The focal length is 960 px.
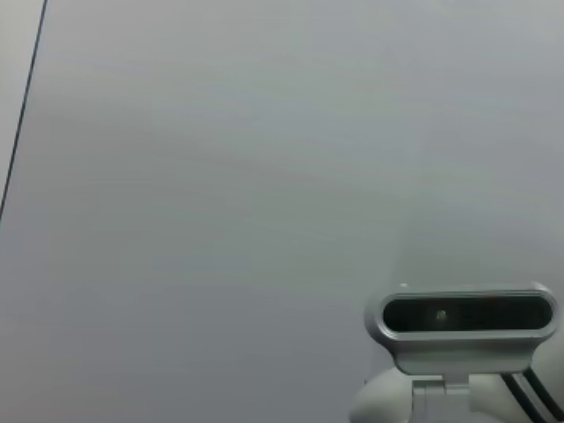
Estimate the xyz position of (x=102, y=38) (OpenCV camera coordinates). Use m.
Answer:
(-0.170, -0.164, 0.912)

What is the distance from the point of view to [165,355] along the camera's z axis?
0.922 metres

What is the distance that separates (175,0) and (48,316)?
32.5 centimetres

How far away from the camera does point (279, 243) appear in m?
0.918

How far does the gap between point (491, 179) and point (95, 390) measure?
0.427m

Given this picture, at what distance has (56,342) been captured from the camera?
0.921m

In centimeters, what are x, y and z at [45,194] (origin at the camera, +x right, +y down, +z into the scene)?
(-22.6, -1.7, 91.5)

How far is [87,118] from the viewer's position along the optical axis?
0.913 meters

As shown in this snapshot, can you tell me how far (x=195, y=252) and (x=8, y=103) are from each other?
0.725 feet

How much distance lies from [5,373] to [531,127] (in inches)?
21.70

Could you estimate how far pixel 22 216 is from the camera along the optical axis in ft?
3.005

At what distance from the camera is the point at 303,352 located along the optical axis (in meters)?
0.921

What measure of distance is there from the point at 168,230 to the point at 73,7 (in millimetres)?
229

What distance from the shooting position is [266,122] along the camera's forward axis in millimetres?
916

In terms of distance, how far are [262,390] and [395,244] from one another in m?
0.189

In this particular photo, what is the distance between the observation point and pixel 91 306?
92.0 centimetres

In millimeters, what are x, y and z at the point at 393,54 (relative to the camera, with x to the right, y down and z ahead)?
(104, -147, 915)

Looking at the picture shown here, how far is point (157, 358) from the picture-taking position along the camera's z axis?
3.024 ft
